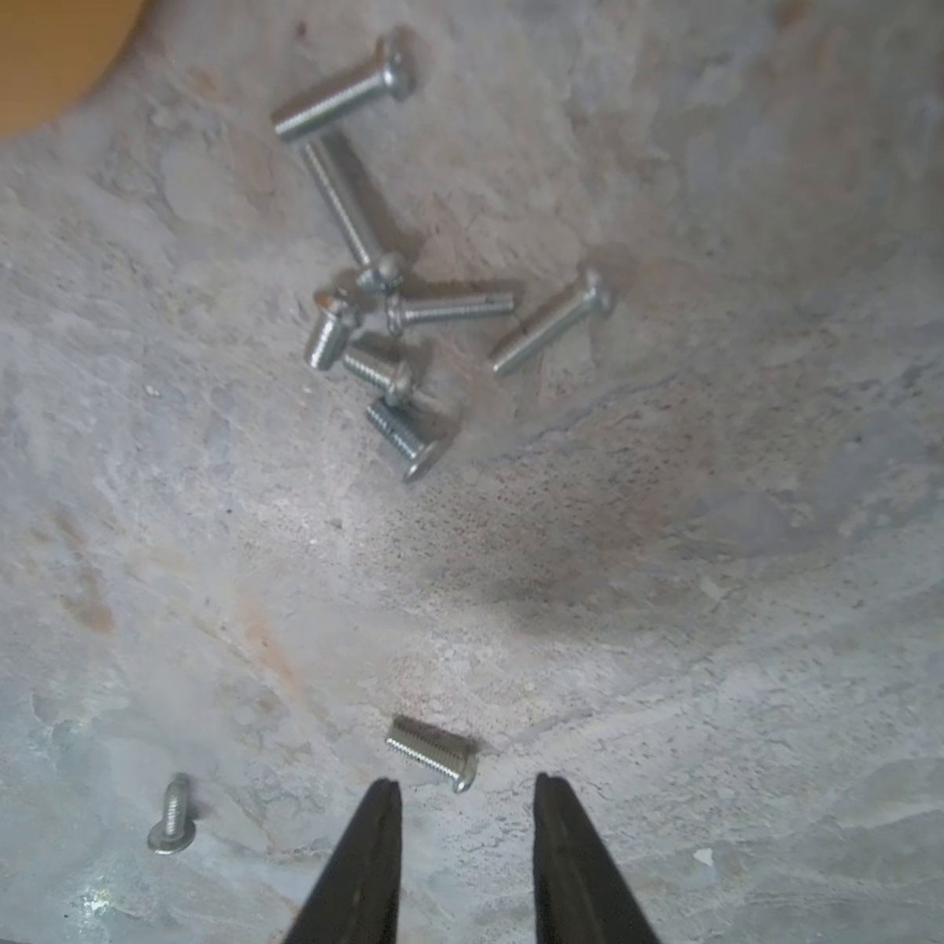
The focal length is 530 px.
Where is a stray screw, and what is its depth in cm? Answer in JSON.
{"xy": [172, 834], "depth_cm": 14.6}
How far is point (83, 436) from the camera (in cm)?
11.2
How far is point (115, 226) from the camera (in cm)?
9.7
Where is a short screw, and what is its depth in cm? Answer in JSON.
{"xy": [451, 758], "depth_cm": 13.3}
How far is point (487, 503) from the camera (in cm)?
11.2
